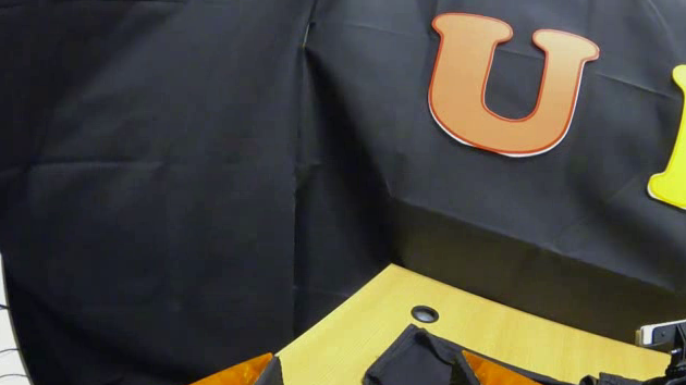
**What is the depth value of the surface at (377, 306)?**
71.5 cm.

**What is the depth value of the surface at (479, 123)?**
68.4 cm.

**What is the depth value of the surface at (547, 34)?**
58.0 cm.

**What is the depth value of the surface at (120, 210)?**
63.2 cm.

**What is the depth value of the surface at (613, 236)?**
54.9 cm.

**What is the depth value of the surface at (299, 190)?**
87.6 cm.

